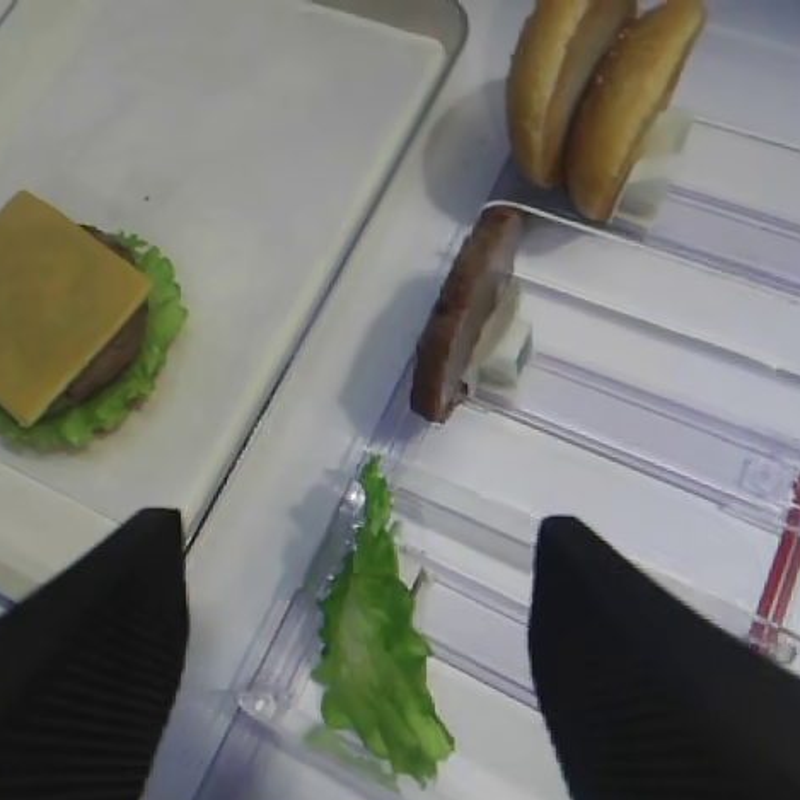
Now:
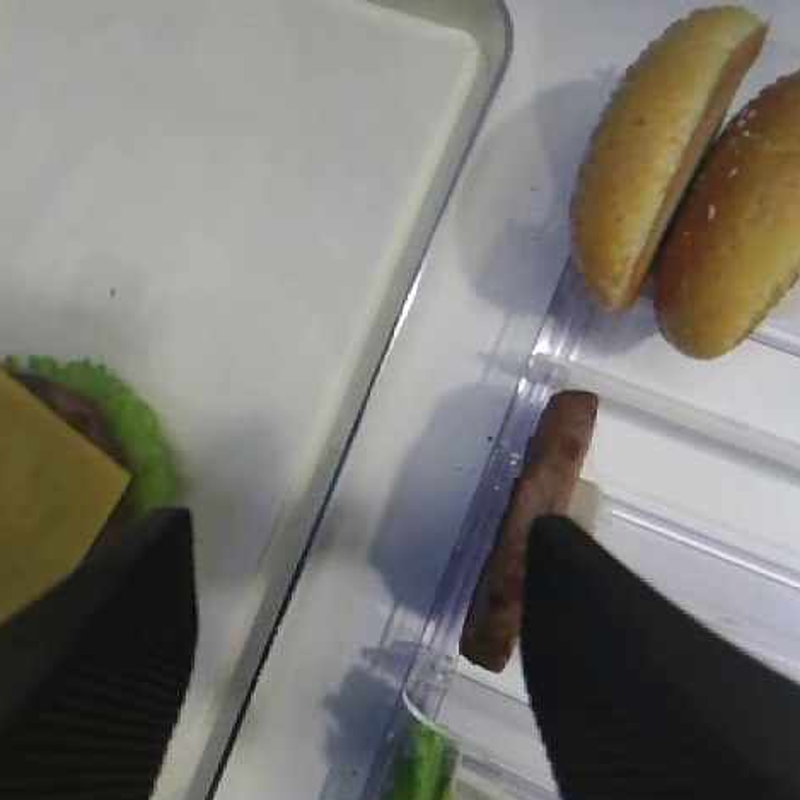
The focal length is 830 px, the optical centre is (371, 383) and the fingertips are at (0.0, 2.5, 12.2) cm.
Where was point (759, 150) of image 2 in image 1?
[630, 38]
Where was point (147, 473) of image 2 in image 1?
[162, 306]
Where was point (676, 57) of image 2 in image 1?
out of view
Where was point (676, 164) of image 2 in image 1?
[573, 30]
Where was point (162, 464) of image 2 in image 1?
[175, 303]
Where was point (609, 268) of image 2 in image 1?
[531, 109]
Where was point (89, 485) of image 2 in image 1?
[118, 291]
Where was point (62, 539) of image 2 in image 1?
[88, 330]
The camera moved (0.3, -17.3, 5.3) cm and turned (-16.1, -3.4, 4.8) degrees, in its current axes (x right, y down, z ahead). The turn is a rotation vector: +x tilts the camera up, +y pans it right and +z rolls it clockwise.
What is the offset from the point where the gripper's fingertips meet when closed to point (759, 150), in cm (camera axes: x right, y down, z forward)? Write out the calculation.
In image 1: (630, 38)
Lens distortion: small
With the camera's turn undone = (630, 38) rotated by (16.1, 3.4, -4.8) degrees = (693, -323)
Shift in y = -323 - 150 = -473 px
Pixels from centre = -323 - 383 = -706 px
Depth = (focal length * move down - pixels from centre * move ahead) / shift = (830 * (-17.3) - (-706) * 5.3) / (-473) = (-14359 - (-3741.8)) / (-473) = -10617.2 / (-473) = 22.4 cm
Right of the camera = (x - centre x) * depth / focal length = (759 - 371) * 22.4 / 830 = 10.5 cm
Down from the camera = (y - centre y) * depth / focal length = (150 - 383) * 22.4 / 830 = -6.3 cm
Offset = (right, down, depth) - fingertips = (10.5, -6.3, 22.4) - (0.0, 2.5, 12.2) = (10.5, -8.8, 10.2) cm
Between the fingers? no
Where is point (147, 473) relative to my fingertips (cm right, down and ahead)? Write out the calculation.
In image 1: (162, 306)
Lens distortion: small
With the camera's turn undone = (162, 306) rotated by (16.1, 3.4, -4.8) degrees = (186, 78)
Shift in y = 78 - 473 = -395 px
Pixels from centre = 78 - 383 = -305 px
Depth = (focal length * move down - pixels from centre * move ahead) / shift = (830 * (-17.3) - (-305) * 5.3) / (-395) = (-14359 - (-1616.5)) / (-395) = -12742.5 / (-395) = 32.3 cm
Right of the camera = (x - centre x) * depth / focal length = (147 - 371) * 32.3 / 830 = -8.7 cm
Down from the camera = (y - centre y) * depth / focal length = (473 - 383) * 32.3 / 830 = 3.5 cm
Offset = (right, down, depth) - fingertips = (-8.7, 3.5, 32.3) - (0.0, 2.5, 12.2) = (-8.7, 1.0, 20.1) cm
Between the fingers? no
